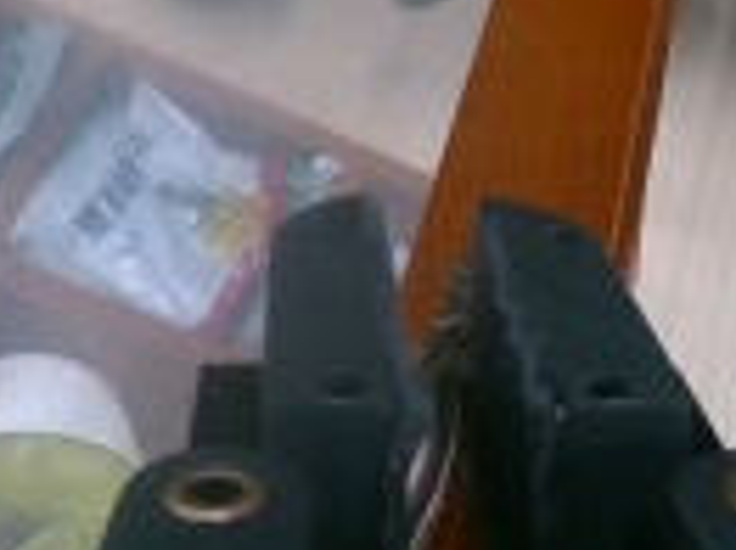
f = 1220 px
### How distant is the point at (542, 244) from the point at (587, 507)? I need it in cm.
Estimated: 2.9 cm.

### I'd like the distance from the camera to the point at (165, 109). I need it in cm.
Around 20.7 cm.

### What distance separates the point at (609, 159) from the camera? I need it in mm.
The depth is 147 mm.

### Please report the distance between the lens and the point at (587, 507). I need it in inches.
It's about 3.1 in away.

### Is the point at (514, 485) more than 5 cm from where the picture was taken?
yes

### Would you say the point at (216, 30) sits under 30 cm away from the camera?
yes

